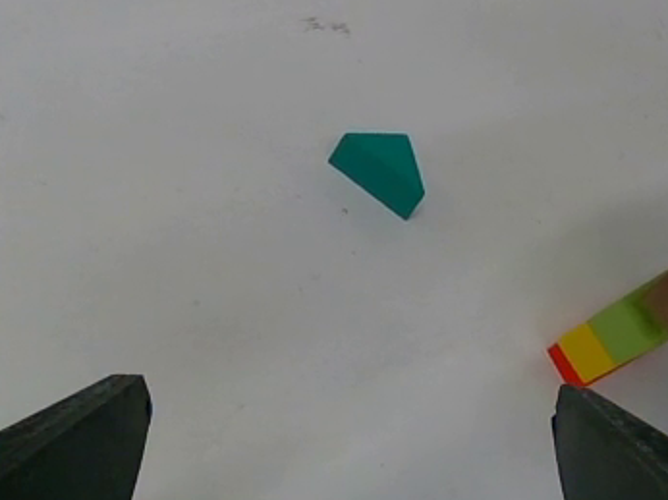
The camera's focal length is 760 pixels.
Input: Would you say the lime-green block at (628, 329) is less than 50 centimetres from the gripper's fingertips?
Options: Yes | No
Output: Yes
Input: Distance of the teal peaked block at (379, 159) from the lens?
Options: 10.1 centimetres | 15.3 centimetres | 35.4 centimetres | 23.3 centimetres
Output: 35.4 centimetres
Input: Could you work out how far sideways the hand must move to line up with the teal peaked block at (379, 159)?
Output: right: 0.6 centimetres
